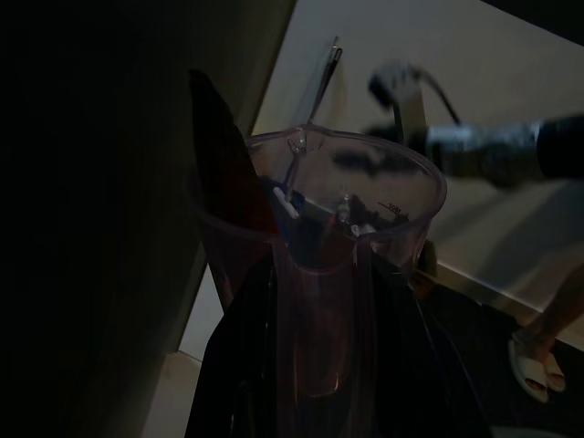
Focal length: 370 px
From where the camera sits, does pixel (x=363, y=305) lie nearer than pixel (x=549, y=321)? Answer in JSON. Answer: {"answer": true}
200cm: is pixel (x=526, y=359) farther than that from the camera? Answer in JSON. Answer: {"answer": false}
Is distance camera to pixel (x=253, y=269) smaller than 5cm? Answer in JSON. Answer: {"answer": false}
Is pixel (x=496, y=140) in excess of 24cm from the lens? Answer in JSON. Answer: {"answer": true}
i need the depth for pixel (x=552, y=124)
(Unit: centimeters) Answer in JSON. Answer: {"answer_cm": 32.4}
In three-dimensional space, how far apart are pixel (x=496, y=140) and pixel (x=549, y=321)? (Unit: centimeters) Answer in JSON. Answer: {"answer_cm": 102.0}
